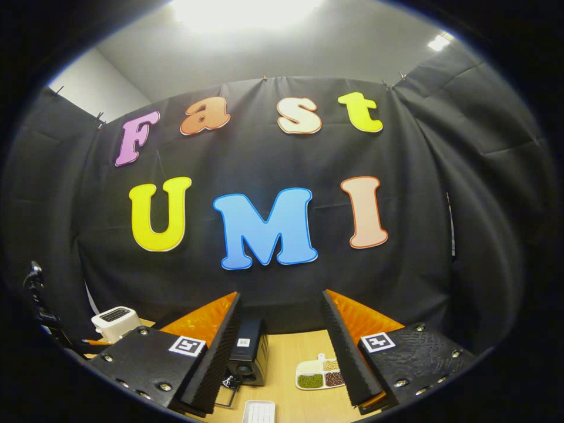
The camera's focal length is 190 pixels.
How far does the spot at x=280, y=146 lie from the point of view of this shot?
Options: 47.5 inches | 24.9 inches

24.9 inches

So how far away from us is the spot at x=435, y=208 in this picture?
Options: 22.4 inches | 5.5 inches | 44.9 inches | 11.1 inches

22.4 inches

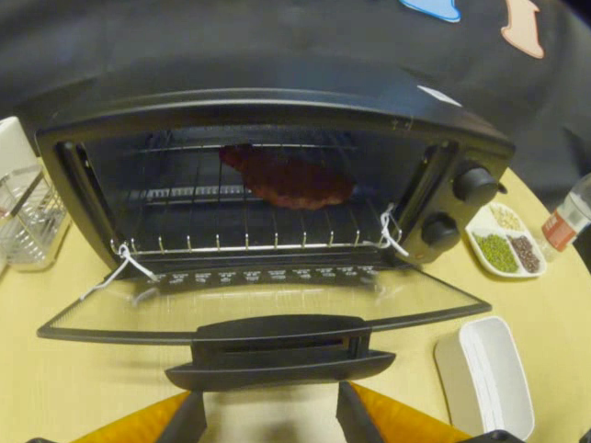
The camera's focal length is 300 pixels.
How far does the spot at x=179, y=349 lie from the point of view of this shot?
Options: 14.0 inches | 25.6 inches | 4.2 inches | 7.7 inches

7.7 inches

So how far away from us is the spot at x=167, y=401 in this picture?
Options: 8.1 inches | 4.1 inches

4.1 inches

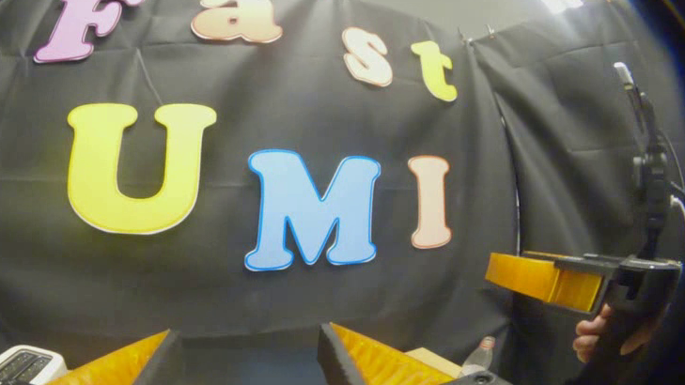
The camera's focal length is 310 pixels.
How far does the spot at x=77, y=52 lie from the point of view of this shot?
Options: 38.5 inches | 8.6 inches | 18.2 inches | 4.1 inches

18.2 inches

So how far away from us is the spot at x=214, y=84 in this picture?
Options: 65.9 inches | 15.4 inches | 25.0 inches | 40.6 inches

25.0 inches

